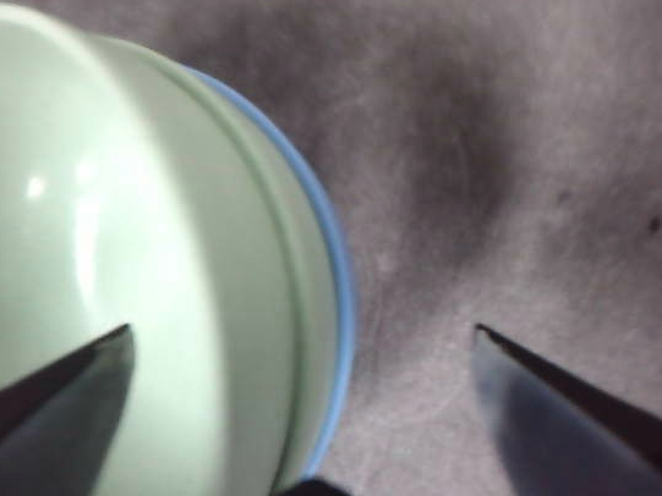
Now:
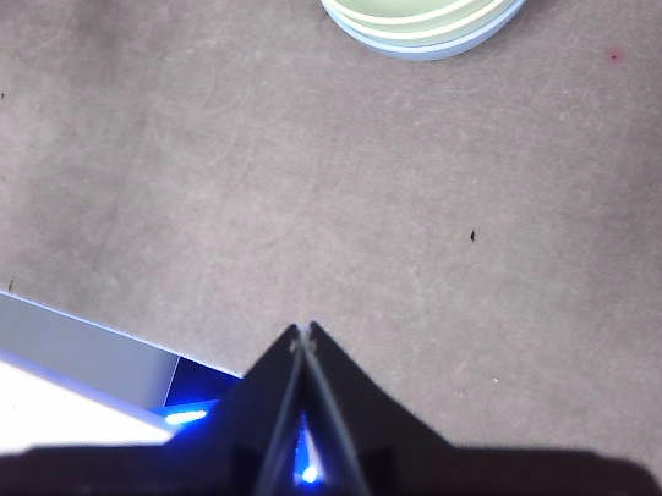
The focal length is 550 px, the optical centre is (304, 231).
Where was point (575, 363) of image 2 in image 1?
out of view
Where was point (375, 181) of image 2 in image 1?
out of view
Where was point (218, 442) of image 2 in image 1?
on the gripper
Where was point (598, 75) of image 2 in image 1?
out of view
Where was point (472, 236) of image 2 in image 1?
out of view
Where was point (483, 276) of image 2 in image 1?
out of view
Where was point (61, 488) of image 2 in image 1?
on the gripper
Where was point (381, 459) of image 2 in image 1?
on the gripper
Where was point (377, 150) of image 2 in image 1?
out of view
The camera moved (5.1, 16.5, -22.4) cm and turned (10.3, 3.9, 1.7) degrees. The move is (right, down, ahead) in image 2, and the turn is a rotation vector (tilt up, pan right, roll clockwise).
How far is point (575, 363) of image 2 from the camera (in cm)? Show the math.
In image 1: out of view, so can't triangulate
Depth by eye ≈ 31.5 cm
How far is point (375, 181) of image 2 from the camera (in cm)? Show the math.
In image 1: out of view, so can't triangulate
Depth by eye ≈ 36.1 cm
